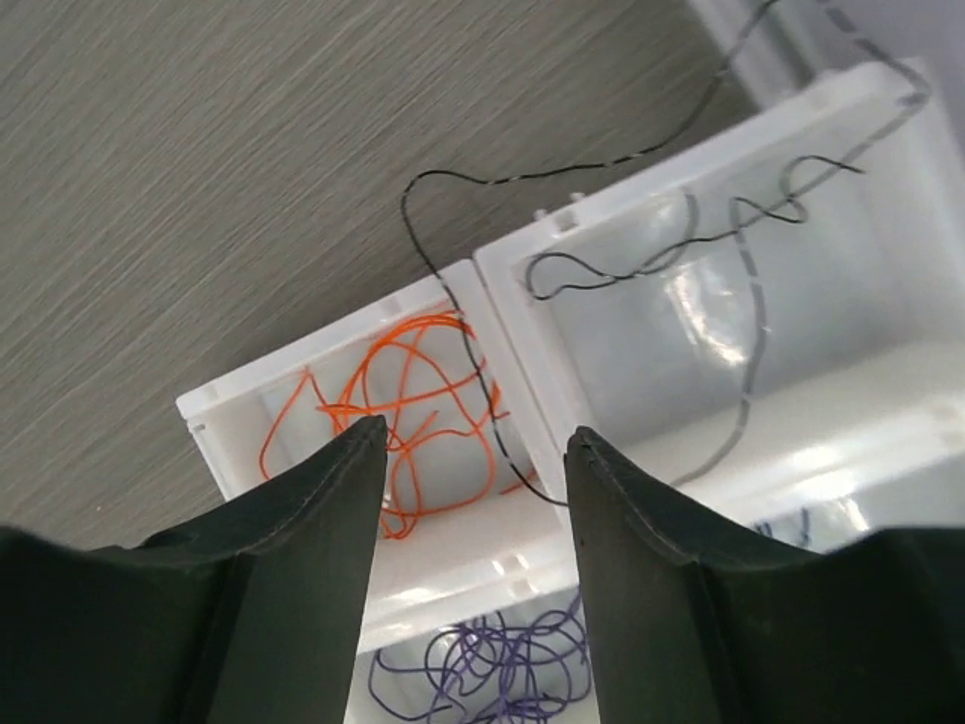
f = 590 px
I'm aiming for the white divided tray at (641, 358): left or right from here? right
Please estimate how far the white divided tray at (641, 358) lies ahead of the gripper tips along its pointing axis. 10.1 centimeters
